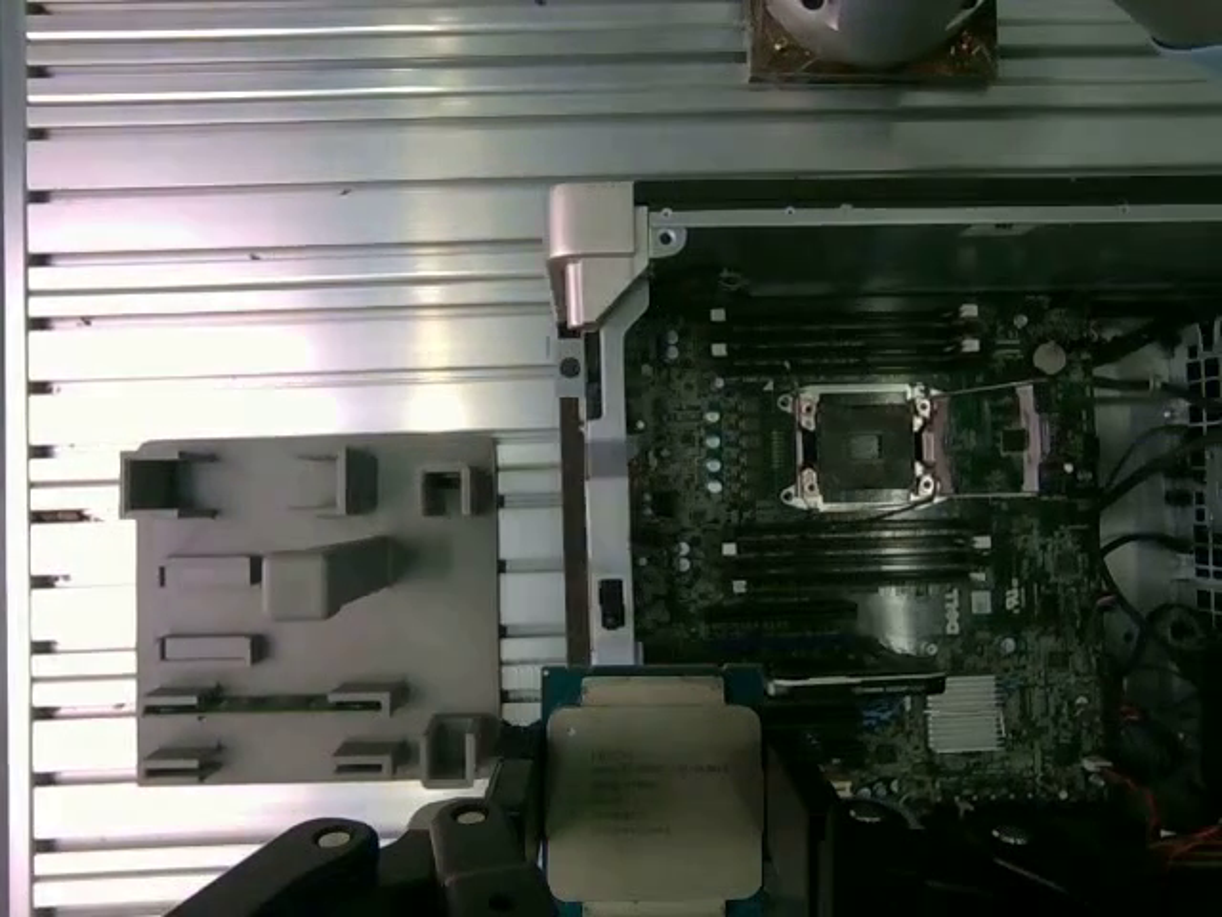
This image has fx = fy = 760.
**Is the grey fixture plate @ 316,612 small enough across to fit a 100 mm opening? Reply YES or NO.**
NO

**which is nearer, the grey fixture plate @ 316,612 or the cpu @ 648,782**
the cpu

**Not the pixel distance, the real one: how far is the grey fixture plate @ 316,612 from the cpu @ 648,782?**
about 0.218 m

